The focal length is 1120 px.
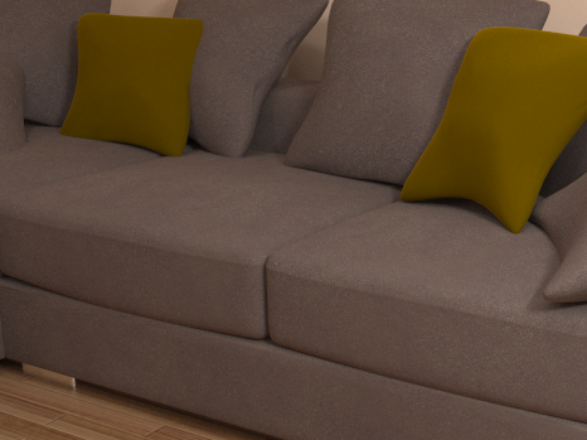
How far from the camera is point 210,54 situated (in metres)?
3.91

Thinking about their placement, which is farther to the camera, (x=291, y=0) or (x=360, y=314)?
(x=291, y=0)

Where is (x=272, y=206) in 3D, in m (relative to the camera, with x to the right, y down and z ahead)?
(-0.06, -0.04, 3.13)

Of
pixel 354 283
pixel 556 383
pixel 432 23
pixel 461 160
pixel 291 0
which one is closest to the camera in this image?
pixel 556 383

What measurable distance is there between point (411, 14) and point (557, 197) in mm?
927

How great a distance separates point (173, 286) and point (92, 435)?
48 centimetres

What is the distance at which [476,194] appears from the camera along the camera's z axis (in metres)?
2.91

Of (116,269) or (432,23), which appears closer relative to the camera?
(116,269)

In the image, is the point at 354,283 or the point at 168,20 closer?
the point at 354,283

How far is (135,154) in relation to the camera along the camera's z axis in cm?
391

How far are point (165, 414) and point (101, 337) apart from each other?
281 mm

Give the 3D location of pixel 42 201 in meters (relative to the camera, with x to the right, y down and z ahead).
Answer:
(-0.71, -0.05, 3.32)

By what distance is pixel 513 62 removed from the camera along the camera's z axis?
9.53 ft

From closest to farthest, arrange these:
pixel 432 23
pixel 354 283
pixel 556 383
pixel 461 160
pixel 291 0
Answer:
pixel 556 383, pixel 354 283, pixel 461 160, pixel 432 23, pixel 291 0

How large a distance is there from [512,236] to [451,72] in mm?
703

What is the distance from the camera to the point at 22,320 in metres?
3.41

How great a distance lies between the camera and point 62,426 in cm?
315

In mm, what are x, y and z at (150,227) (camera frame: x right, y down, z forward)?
(-374, 20, 3026)

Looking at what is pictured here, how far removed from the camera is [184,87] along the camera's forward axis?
12.9 feet

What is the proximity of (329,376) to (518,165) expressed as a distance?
0.71m

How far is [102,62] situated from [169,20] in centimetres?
28

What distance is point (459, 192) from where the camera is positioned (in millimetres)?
2995

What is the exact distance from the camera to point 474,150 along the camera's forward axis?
2.89 m
